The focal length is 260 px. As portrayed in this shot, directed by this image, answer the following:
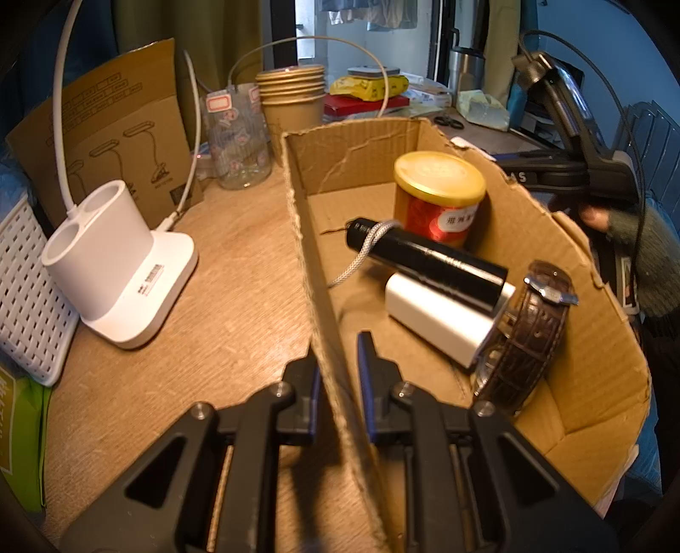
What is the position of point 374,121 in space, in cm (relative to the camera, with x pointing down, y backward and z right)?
(-12.8, -18.8, 3.2)

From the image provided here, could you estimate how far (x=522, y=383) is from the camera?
79 millimetres

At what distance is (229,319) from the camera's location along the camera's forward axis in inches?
5.87

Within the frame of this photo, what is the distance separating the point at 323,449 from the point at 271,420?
0.180 feet

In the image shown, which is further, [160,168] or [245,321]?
[160,168]

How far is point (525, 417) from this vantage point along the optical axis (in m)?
0.097

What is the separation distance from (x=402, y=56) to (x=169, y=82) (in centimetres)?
239.3

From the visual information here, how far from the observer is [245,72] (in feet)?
0.928

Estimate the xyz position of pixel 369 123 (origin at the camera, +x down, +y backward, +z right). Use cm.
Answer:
(-12.5, -19.0, 2.7)

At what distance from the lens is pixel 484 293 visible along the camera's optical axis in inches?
3.82

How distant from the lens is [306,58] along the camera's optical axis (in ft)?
5.199

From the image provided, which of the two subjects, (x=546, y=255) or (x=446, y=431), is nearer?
(x=446, y=431)

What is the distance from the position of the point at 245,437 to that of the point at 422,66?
2460mm

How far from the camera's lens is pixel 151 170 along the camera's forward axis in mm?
179

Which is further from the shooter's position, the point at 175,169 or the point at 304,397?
the point at 175,169

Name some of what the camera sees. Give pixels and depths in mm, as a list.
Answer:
- black flashlight (429, 260): 113 mm
- white block (442, 319): 109 mm

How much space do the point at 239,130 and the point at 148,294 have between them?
0.160m

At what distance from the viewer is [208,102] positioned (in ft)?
0.559
